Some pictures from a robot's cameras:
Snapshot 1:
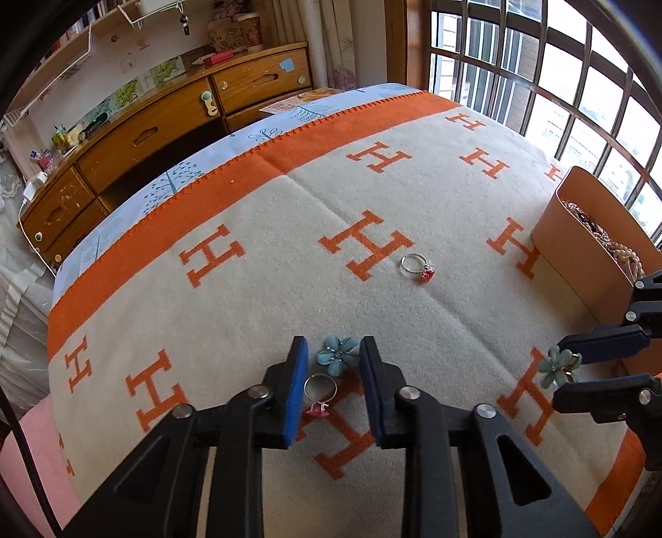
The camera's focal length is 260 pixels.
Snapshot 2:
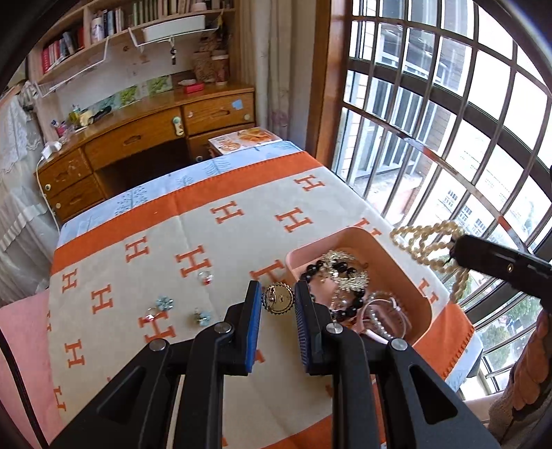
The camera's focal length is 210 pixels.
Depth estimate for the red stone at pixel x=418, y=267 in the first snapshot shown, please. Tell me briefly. 15cm or so.
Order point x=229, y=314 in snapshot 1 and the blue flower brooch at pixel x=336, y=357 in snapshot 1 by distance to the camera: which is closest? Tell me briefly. The blue flower brooch at pixel x=336, y=357 in snapshot 1 is closer.
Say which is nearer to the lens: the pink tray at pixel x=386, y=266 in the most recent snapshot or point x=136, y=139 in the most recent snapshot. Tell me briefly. That's the pink tray at pixel x=386, y=266 in the most recent snapshot.
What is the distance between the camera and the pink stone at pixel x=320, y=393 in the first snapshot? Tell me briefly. Estimated at 12cm.
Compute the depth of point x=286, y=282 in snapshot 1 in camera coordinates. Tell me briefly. The depth is 16cm.
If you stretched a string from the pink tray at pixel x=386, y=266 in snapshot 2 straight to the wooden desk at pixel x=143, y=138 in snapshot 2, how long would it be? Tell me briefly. Straight line: 99cm.
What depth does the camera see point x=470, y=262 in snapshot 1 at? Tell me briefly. The camera is 15cm from point x=470, y=262 in snapshot 1.
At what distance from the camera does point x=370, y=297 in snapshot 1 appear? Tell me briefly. About 14cm from the camera.
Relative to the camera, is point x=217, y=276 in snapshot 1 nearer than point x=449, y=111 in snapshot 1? yes
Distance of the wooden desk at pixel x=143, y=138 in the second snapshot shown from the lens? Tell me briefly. The depth is 75cm.
